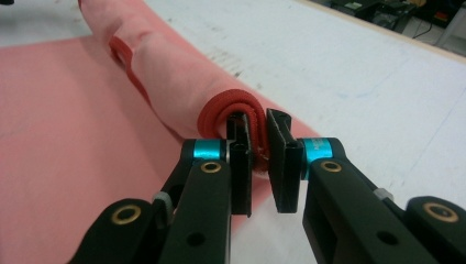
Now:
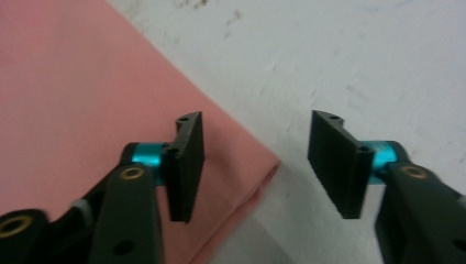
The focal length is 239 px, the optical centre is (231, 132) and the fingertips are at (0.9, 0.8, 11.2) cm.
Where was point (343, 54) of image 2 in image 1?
[325, 118]
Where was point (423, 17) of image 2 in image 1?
[372, 105]
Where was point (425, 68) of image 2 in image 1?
[373, 134]
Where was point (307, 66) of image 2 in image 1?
[303, 123]
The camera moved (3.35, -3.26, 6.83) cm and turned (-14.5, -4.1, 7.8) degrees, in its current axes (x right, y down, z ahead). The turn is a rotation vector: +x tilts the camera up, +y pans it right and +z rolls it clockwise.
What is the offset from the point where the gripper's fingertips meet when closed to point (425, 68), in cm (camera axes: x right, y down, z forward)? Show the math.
In image 1: (373, 134)
Lens distortion: small
Without the rotation = (373, 134) rotated by (14.5, 4.1, -7.8) degrees = (399, 48)
Parallax in x = 399 - 425 = -26 px
Pixels from centre = 399 - 231 = 168 px
Depth = (focal length * move right - pixels from centre * move ahead) / parallax = (239 * 3.35 - 168 * 6.83) / (-26) = (800.65 - 1147.44) / (-26) = -346.79 / (-26) = 13.3 cm
Right of the camera = (x - centre x) * depth / focal length = (425 - 231) * 13.3 / 239 = 10.8 cm
Down from the camera = (y - centre y) * depth / focal length = (68 - 132) * 13.3 / 239 = -3.6 cm
From the fingertips = (right, down, depth) - fingertips = (10.8, -3.6, 13.3) - (0.9, 0.8, 11.2) = (9.9, -4.4, 2.1) cm
Between the fingers? no
